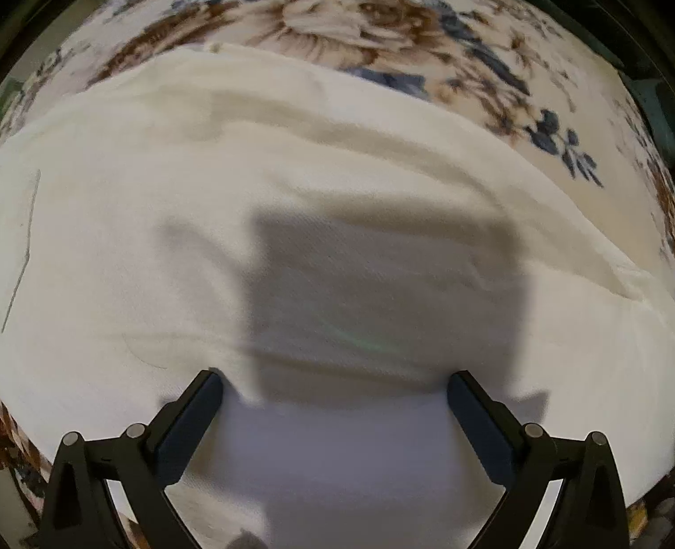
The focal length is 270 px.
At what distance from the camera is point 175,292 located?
0.095m

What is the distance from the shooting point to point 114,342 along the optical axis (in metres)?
0.092

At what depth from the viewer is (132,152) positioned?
0.328 ft

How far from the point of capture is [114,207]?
0.312 ft

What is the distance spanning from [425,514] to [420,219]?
138 millimetres

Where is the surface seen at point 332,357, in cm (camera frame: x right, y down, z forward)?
(-0.2, 3.0, 9.4)

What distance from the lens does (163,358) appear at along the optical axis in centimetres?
9.3

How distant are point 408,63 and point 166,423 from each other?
0.210 metres

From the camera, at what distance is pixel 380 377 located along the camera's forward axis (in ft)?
0.312

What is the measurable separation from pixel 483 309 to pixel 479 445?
53 millimetres

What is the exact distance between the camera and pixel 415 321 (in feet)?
0.315

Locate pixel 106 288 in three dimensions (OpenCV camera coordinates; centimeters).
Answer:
(-10.7, 0.5, 9.3)

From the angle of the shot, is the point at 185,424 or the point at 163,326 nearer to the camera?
the point at 185,424

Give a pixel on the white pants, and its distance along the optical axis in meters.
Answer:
(288, 213), 0.098 meters

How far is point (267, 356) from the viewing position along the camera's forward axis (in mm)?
95

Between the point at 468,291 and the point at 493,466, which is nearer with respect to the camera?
the point at 493,466

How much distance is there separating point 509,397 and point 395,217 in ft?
0.308

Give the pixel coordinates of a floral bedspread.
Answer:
(488, 57)

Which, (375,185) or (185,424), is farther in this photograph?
(375,185)
